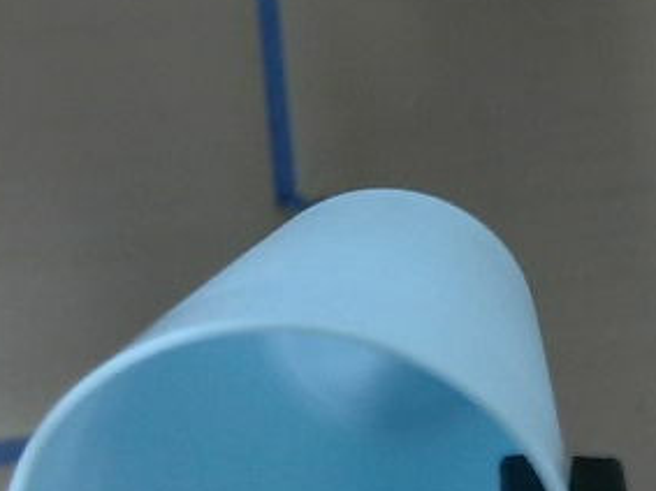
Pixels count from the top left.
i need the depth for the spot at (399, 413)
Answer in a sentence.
The distance from the camera to the spot at (399, 413) comes out to 0.219 metres.
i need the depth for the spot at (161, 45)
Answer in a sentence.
The distance from the camera to the spot at (161, 45) comes out to 0.441 metres.
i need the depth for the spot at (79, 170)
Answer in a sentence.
The distance from the camera to the spot at (79, 170) comes out to 0.442 metres.
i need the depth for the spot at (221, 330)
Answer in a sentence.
The distance from the camera to the spot at (221, 330) comes out to 0.144 metres.
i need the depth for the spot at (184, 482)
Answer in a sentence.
The distance from the camera to the spot at (184, 482) comes out to 0.195 metres.
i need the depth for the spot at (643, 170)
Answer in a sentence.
The distance from the camera to the spot at (643, 170) comes out to 0.470 metres.
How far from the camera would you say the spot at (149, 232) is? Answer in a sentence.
The spot at (149, 232) lies at roughly 0.446 metres from the camera.
